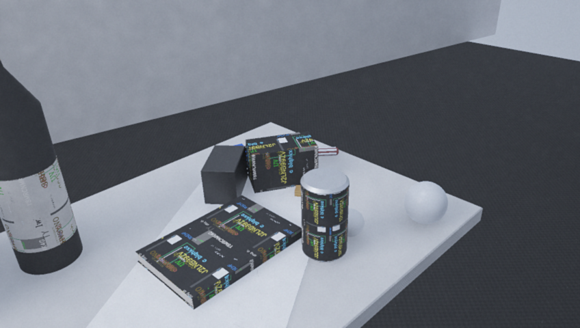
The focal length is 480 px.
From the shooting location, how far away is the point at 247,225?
2.424 ft

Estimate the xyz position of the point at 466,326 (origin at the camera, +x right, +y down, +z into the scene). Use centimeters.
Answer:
(62.8, 58.2, 172.4)

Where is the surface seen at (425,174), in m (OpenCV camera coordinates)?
(0.749, 0.058, 2.668)

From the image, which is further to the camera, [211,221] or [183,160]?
[183,160]

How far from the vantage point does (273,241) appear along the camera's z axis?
0.702 m

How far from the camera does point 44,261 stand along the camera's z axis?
674 millimetres

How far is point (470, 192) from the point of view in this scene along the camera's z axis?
8.193 feet

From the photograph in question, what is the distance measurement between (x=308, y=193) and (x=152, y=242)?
26.9 centimetres

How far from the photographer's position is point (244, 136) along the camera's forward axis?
106.4cm

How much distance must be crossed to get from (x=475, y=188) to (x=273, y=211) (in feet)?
6.552

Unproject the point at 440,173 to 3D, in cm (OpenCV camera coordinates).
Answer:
(83.3, 5.5, 267.0)

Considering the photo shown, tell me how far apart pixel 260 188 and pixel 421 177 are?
6.401 feet

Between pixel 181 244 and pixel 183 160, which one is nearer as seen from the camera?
pixel 181 244

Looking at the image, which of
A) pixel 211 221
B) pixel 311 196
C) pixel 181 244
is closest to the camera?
pixel 311 196

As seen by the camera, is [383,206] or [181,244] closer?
[181,244]

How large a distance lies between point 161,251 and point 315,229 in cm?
22.4

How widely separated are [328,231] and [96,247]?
35.6 cm

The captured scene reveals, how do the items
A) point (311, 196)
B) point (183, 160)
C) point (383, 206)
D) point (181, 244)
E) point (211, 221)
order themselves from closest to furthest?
point (311, 196) → point (181, 244) → point (211, 221) → point (383, 206) → point (183, 160)

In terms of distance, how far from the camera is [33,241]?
25.81 inches

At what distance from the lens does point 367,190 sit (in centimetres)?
85.5

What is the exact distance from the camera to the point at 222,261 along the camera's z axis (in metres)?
0.666

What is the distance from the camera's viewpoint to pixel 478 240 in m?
2.152

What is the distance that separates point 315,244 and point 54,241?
362mm
